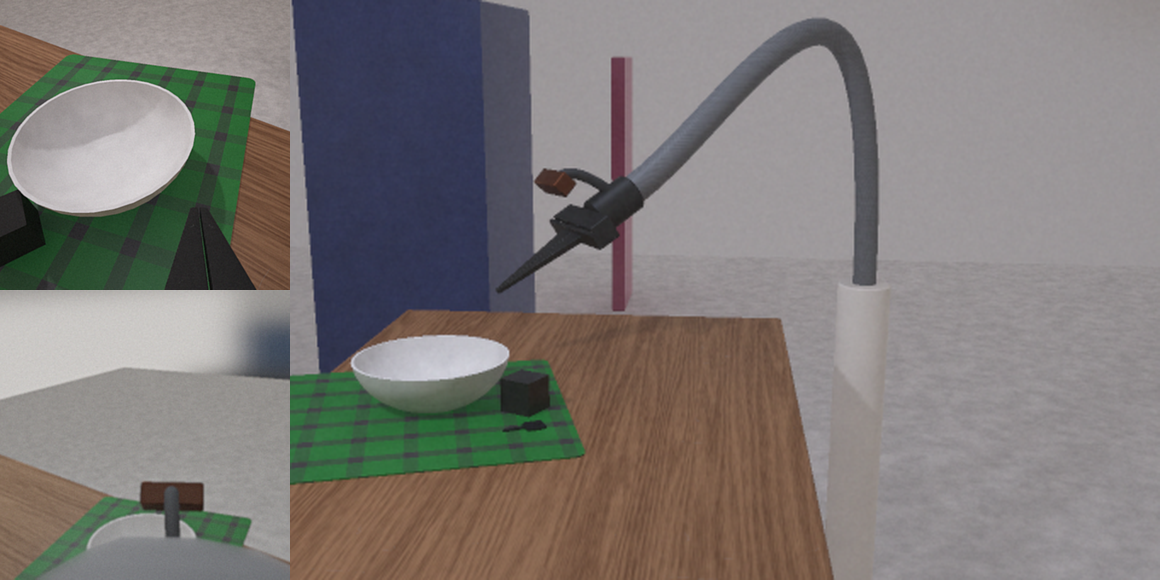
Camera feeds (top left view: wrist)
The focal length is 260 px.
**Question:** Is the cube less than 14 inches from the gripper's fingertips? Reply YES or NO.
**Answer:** YES.

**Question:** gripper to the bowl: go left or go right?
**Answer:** left

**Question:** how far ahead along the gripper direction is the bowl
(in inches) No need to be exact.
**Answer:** 6

